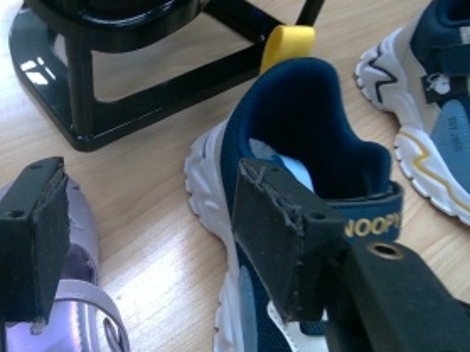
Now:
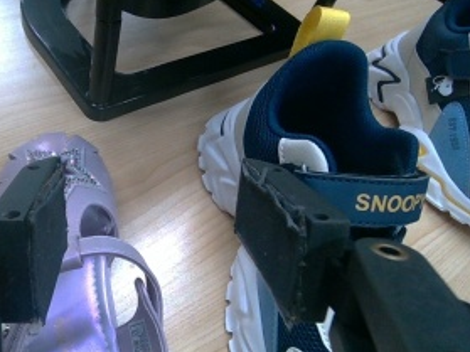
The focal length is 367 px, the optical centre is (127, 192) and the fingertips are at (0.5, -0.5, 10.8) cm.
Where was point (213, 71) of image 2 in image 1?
[200, 89]
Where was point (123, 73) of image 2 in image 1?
[110, 101]
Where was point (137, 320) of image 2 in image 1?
out of view
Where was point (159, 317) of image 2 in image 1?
out of view
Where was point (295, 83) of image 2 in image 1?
[264, 104]
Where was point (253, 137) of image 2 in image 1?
[228, 161]
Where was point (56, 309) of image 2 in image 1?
[40, 346]
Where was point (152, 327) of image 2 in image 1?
out of view
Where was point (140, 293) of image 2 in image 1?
[110, 340]
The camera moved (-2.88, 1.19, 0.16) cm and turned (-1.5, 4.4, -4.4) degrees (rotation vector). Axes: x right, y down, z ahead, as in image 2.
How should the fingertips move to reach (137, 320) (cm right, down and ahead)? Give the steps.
Match in image 1: out of view, so can't triangulate
Depth ≈ 16.2 cm
Right of the camera = (x - centre x) × depth / focal length = (137 - 127) × 16.2 / 367 = 0.4 cm
Down from the camera = (y - centre y) × depth / focal length = (320 - 192) × 16.2 / 367 = 5.7 cm
Offset = (right, down, depth) - fingertips = (0.4, 5.7, 16.2) - (0.5, -0.5, 10.8) = (-0.1, 6.2, 5.4) cm
Between the fingers? no
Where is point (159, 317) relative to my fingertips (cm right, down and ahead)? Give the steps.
Match in image 1: out of view, so can't triangulate
Depth ≈ 14.4 cm
Right of the camera = (x - centre x) × depth / focal length = (159 - 127) × 14.4 / 367 = 1.3 cm
Down from the camera = (y - centre y) × depth / focal length = (317 - 192) × 14.4 / 367 = 4.9 cm
Offset = (right, down, depth) - fingertips = (1.3, 4.9, 14.4) - (0.5, -0.5, 10.8) = (0.8, 5.4, 3.6) cm
Between the fingers? no
